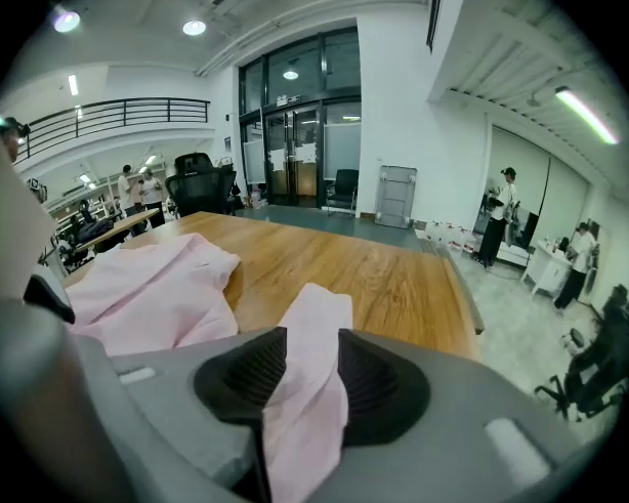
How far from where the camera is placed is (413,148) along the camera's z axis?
2169 mm

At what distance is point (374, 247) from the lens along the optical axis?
0.33 m

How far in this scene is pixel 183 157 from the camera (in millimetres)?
888

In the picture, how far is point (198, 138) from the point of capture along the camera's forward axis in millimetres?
3470

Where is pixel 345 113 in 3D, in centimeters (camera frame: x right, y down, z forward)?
(68.3, -295.9, 263.3)

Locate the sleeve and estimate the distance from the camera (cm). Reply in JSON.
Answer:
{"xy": [315, 320], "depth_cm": 17.0}

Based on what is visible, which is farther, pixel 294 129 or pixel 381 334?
pixel 294 129

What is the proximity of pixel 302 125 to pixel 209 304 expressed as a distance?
4.19m

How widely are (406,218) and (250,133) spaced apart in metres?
4.73

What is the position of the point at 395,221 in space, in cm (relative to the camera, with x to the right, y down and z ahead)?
(154.6, -56.5, 272.7)

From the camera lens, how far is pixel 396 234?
8.326ft

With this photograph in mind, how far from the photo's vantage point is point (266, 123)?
332.9cm

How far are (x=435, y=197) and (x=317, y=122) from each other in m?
2.92

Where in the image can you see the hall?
[504,227]

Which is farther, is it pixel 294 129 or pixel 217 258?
pixel 294 129

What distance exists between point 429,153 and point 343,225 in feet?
6.80

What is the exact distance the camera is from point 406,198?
2.52 m

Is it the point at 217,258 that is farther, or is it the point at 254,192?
the point at 254,192

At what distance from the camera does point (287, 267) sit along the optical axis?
26.3cm
